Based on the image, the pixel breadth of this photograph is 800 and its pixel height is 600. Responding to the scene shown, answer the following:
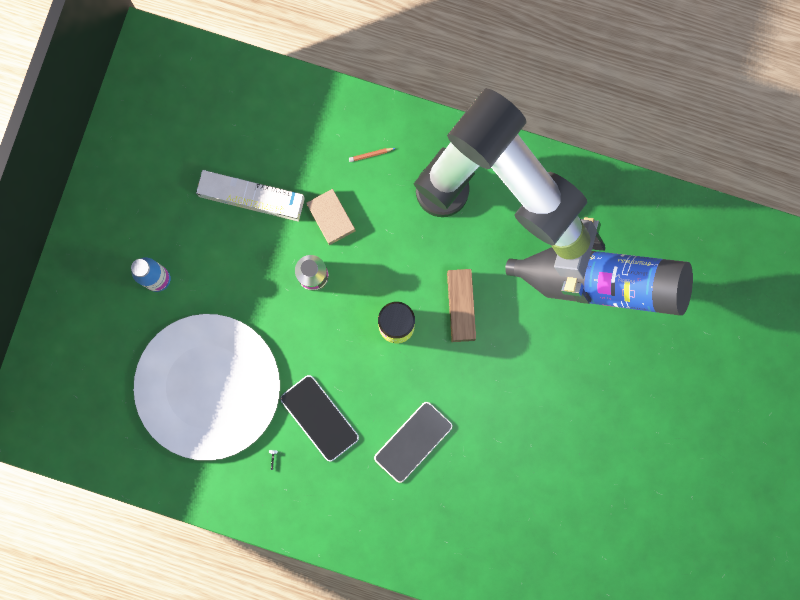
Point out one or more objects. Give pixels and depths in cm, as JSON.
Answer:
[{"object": "block", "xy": [461, 305], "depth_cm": 230.3}, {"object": "bottle", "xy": [150, 274], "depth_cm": 222.7}]

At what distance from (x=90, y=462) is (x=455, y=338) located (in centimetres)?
70.8

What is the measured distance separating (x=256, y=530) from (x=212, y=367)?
309 mm

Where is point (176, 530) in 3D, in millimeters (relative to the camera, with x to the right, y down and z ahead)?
(-526, 542, 2973)

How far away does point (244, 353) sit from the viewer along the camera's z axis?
91.96 inches

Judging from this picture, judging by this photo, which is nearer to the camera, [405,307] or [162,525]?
[405,307]

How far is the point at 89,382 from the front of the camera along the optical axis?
233.9 centimetres

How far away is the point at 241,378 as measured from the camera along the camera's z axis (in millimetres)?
2335

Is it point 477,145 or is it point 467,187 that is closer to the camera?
point 477,145

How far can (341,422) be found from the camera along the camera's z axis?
7.617ft

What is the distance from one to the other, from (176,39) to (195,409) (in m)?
0.704

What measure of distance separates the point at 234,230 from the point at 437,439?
1.782 feet

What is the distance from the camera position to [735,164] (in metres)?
3.063

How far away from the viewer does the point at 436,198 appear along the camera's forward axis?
2.227m

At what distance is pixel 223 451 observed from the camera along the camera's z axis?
231.0 centimetres

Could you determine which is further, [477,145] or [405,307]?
[405,307]

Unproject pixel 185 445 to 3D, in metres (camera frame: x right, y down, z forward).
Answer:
(-0.392, 0.266, 2.313)

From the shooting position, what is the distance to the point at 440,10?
10.193 feet
